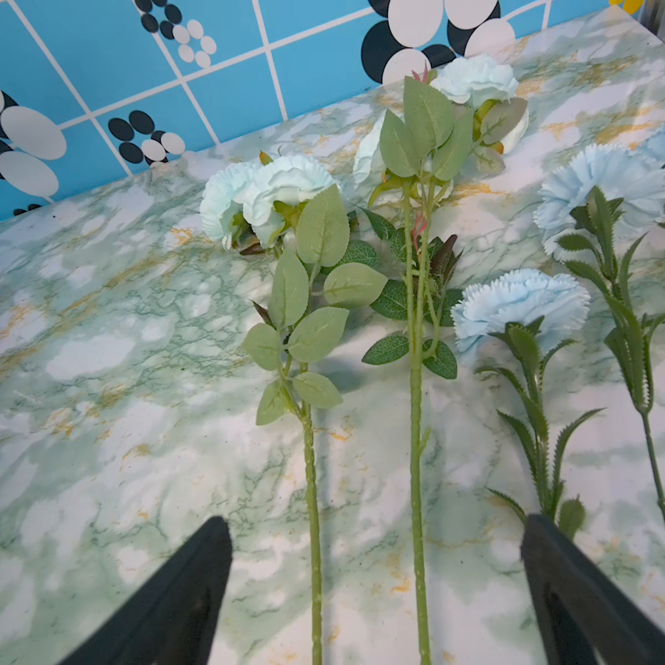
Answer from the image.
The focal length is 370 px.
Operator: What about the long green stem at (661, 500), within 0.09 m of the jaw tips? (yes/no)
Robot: no
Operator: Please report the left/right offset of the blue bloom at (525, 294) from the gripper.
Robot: That's 79 mm to the right.
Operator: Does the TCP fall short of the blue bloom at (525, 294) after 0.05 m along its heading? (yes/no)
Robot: yes
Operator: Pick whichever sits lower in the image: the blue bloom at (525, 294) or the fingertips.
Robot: In the image, the fingertips appear lower than the blue bloom at (525, 294).
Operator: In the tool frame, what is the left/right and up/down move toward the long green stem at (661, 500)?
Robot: The gripper should go 139 mm to the right and 60 mm down.
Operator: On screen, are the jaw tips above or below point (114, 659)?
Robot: In the picture, the jaw tips are above point (114, 659).
